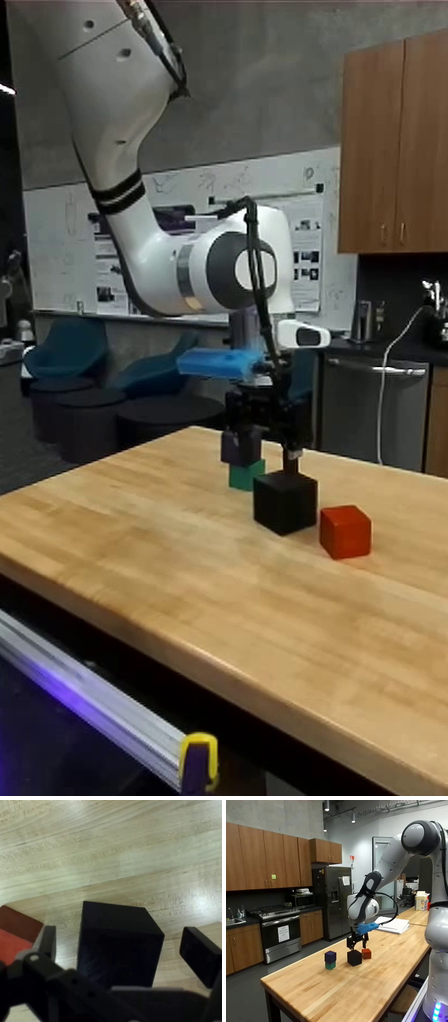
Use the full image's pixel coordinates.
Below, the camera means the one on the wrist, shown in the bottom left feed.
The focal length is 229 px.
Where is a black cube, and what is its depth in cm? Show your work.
Location: (119, 948)
Edges: (78, 942), (160, 951)
Apparent size = √((160 − 78)² + (951 − 942)²) = 82 px
True size ≈ 6.6 cm
Depth = focal length × true size / apparent size = 229 × 6.6 / 82 = 18.4 cm
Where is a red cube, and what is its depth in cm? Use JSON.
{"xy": [0, 942], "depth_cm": 21.4}
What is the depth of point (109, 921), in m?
0.195
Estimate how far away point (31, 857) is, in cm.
23.6
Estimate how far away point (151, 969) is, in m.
0.189
